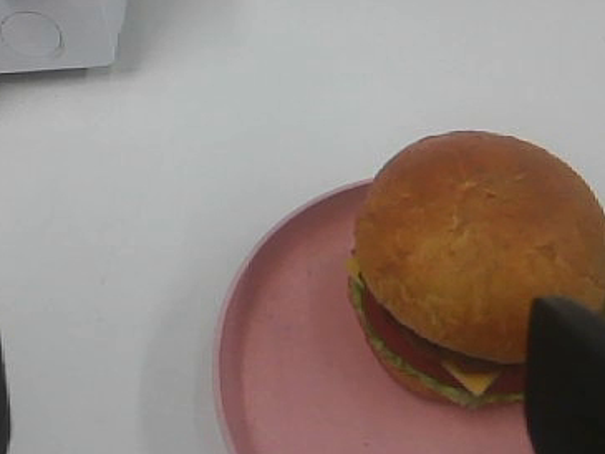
Do you think the burger near x=478, y=254 or the table near x=222, y=113 is closer to the camera? Answer: the burger
Need depth of pixel x=329, y=289 from the camera. (Unit: centimetres) Answer: about 41.2 cm
For this image, is the camera closer to pixel x=118, y=446 or not, when compared with pixel x=526, y=214? Reply YES or NO. Answer: NO
Is the separation between pixel x=123, y=163 and the camera under 30 cm? Reply YES or NO. Answer: NO
What's the depth to pixel x=25, y=439 in centimetres? Answer: about 37.2 cm
Figure out whether pixel x=375, y=68 or pixel x=582, y=285 is nearer the camera. Answer: pixel x=582, y=285
